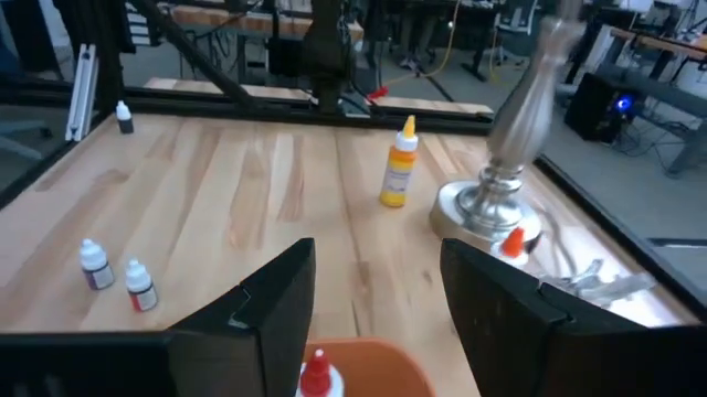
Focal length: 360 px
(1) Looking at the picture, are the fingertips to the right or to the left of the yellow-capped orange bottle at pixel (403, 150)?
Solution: Left.
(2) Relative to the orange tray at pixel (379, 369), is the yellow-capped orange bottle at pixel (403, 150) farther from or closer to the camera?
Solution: Farther.
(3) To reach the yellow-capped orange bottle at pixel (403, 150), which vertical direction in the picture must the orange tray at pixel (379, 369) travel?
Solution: Up.
